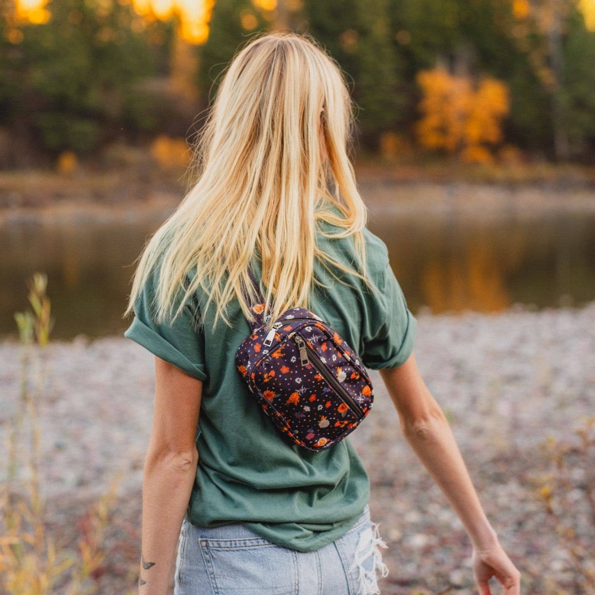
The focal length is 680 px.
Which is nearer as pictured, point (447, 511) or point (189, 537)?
point (189, 537)

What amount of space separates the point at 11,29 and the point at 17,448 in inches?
1499

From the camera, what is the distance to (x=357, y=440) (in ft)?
16.8

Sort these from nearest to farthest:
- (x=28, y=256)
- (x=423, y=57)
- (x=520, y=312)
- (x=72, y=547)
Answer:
(x=72, y=547), (x=520, y=312), (x=28, y=256), (x=423, y=57)

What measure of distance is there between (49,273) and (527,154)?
31338 millimetres

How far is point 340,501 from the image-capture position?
1.33 meters

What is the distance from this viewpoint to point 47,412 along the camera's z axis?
6531mm

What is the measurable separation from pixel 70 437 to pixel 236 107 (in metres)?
4.99

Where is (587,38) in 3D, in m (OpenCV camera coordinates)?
(16.23, -14.51, 38.25)

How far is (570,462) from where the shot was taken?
399 centimetres

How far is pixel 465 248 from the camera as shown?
19.2 m

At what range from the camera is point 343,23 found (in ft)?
132

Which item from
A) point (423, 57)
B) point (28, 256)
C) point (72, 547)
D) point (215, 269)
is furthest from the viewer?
point (423, 57)

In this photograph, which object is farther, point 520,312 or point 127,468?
point 520,312

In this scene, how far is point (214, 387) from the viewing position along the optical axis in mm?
1281

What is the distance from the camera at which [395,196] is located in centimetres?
3225

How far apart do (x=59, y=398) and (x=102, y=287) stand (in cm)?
737

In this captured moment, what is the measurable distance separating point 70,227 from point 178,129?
14581mm

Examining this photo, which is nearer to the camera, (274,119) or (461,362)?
(274,119)

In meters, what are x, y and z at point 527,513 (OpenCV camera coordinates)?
(1.18, 1.10, 3.50)

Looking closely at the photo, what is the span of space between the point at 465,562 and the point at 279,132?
2453 millimetres

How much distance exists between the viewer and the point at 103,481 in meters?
4.70

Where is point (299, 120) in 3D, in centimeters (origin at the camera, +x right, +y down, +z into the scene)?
(0, -34, 131)
